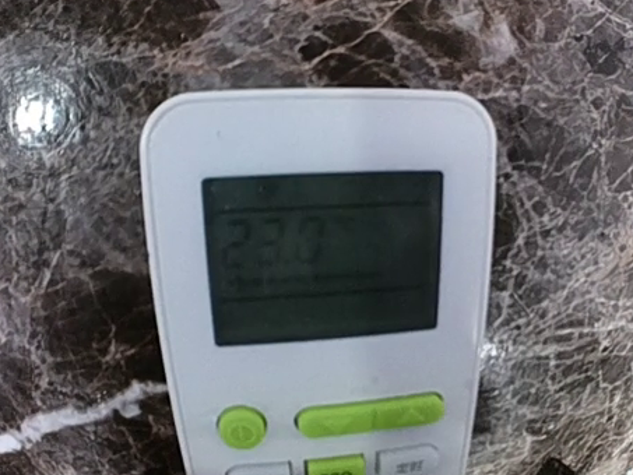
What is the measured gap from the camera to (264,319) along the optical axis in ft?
0.241

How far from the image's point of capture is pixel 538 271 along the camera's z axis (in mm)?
96

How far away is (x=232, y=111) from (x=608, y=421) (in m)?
0.126

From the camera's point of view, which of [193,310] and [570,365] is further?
[570,365]

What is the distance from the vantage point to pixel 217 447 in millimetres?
78

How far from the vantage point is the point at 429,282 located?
76mm

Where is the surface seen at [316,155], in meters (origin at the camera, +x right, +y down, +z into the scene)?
(0.000, -0.012, 0.069)

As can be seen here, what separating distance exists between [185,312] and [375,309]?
0.030 meters

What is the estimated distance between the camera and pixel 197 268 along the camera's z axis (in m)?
0.070

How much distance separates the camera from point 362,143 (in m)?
0.070

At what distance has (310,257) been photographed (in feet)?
0.237

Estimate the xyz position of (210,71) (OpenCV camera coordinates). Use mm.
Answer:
(-19, -29, 78)

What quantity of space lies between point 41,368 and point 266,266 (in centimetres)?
5.7

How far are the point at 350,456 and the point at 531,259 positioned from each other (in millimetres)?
55

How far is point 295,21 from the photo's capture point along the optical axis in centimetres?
7.8

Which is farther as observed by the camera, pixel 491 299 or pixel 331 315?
pixel 491 299

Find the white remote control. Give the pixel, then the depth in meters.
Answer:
(320, 323), 0.075 meters
